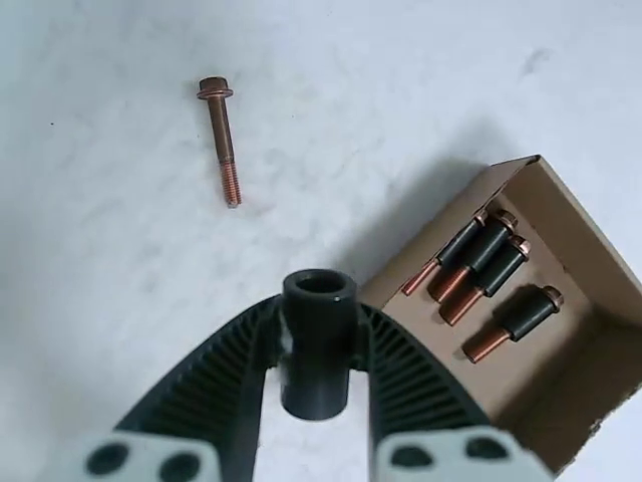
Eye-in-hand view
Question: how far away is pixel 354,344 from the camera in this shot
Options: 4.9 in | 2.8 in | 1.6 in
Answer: 4.9 in

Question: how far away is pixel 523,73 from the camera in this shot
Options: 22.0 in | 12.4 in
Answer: 12.4 in

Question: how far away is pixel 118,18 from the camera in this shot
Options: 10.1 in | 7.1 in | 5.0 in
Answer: 10.1 in

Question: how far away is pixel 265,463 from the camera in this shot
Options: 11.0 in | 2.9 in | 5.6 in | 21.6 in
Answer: 11.0 in

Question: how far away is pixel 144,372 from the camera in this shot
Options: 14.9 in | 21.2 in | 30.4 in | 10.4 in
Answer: 10.4 in

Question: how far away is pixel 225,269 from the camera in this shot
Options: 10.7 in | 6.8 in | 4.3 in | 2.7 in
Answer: 10.7 in

